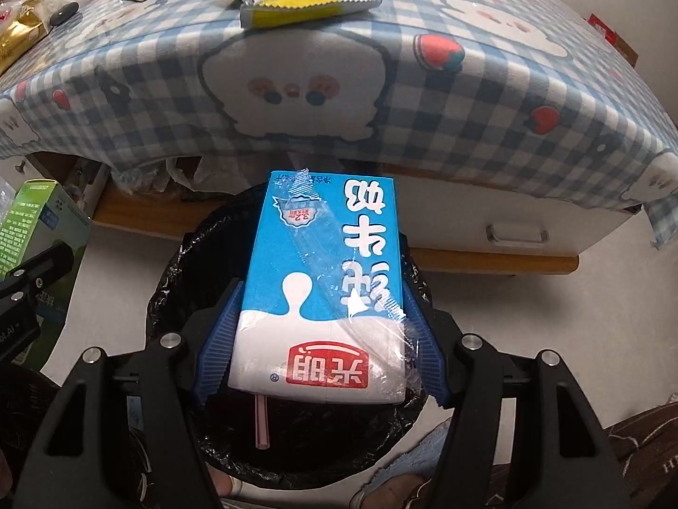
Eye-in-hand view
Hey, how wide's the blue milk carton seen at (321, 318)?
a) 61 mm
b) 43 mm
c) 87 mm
a) 61 mm
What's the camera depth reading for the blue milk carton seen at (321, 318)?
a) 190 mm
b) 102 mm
b) 102 mm
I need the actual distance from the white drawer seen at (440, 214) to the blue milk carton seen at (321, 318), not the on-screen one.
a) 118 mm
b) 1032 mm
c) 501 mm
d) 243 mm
d) 243 mm
